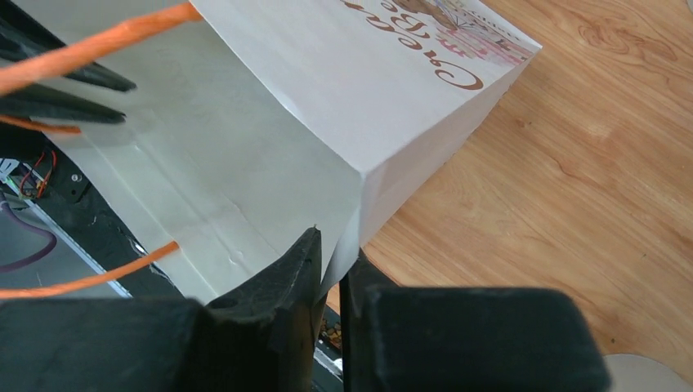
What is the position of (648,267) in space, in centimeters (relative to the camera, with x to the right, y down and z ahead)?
(27.1, 6.5, 30.8)

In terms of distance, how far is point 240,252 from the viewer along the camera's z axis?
180mm

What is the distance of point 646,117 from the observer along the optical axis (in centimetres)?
30.6

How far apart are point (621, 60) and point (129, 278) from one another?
22.07 inches

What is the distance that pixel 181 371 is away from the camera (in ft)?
0.11

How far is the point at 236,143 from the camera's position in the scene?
8.66 inches

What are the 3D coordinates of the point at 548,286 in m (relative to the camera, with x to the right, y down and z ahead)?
(0.193, 0.086, 0.326)

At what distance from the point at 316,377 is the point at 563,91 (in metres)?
0.38

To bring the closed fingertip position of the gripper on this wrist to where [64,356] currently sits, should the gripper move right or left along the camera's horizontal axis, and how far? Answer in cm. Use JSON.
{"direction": "left", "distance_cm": 1.9}

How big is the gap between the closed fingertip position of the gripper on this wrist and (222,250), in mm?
63

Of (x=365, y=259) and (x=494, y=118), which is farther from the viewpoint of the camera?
(x=494, y=118)

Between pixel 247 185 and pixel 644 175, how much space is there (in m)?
0.34

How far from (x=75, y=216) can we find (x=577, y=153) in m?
0.56

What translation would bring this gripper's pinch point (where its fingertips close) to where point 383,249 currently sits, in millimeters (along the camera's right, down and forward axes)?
(47, 38, 208)

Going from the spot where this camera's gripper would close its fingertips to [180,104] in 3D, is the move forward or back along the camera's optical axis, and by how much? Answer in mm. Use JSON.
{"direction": "forward", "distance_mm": 64}

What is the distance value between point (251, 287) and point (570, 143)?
1.102 feet

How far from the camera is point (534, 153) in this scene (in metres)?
0.33

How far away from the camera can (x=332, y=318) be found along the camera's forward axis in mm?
378

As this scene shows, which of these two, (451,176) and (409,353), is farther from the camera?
(451,176)

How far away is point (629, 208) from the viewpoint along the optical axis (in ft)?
1.02

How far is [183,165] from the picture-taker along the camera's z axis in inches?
7.63

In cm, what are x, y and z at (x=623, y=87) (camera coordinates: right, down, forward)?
(25.0, -9.5, 30.9)

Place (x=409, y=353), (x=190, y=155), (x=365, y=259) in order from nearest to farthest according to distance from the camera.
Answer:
(x=409, y=353) < (x=365, y=259) < (x=190, y=155)

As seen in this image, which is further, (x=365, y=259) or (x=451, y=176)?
(x=451, y=176)

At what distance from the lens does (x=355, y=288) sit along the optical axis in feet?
0.27

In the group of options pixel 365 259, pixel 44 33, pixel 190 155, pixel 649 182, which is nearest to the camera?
pixel 365 259

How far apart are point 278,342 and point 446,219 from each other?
0.994ft
